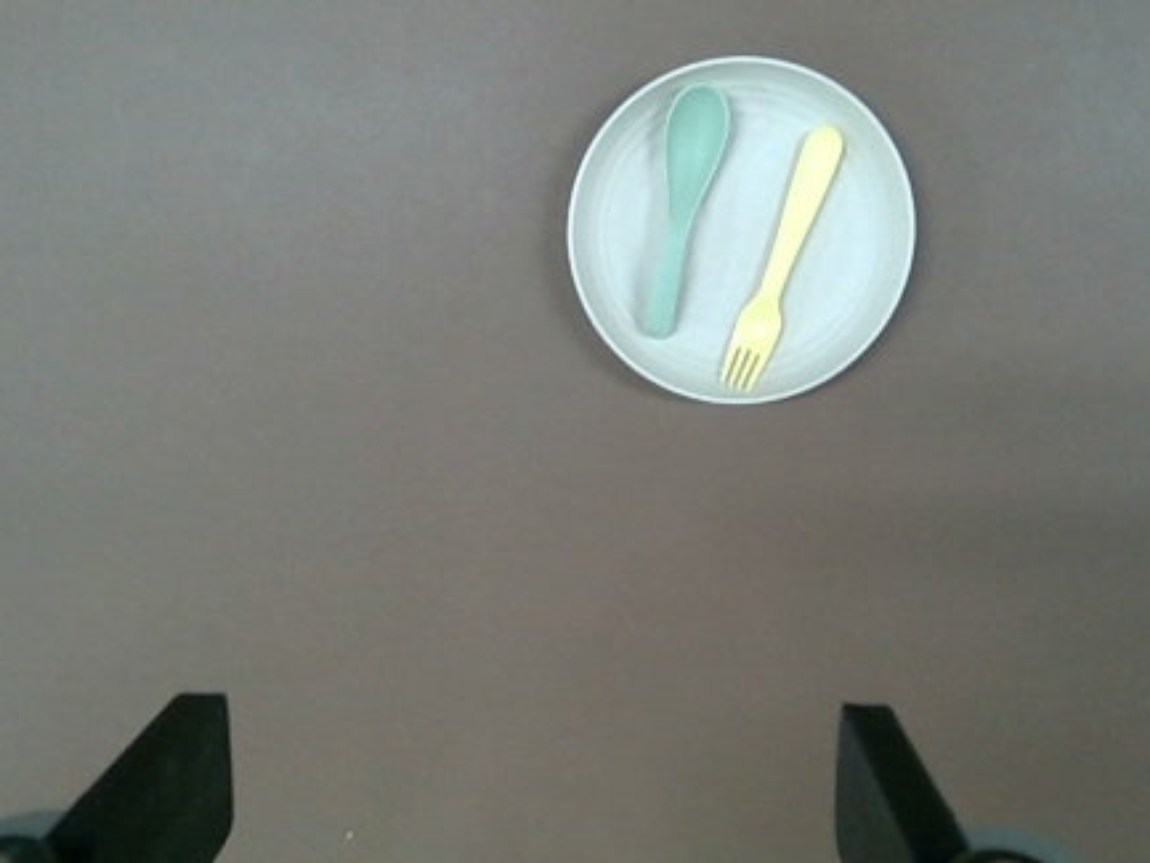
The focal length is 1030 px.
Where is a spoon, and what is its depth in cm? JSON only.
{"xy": [683, 205], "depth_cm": 60.2}
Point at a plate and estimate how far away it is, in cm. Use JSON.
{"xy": [875, 227], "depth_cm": 60.5}
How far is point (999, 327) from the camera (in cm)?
61.5
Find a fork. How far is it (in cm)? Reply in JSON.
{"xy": [784, 253], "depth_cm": 60.9}
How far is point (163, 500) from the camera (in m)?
0.662
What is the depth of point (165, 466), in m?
0.659
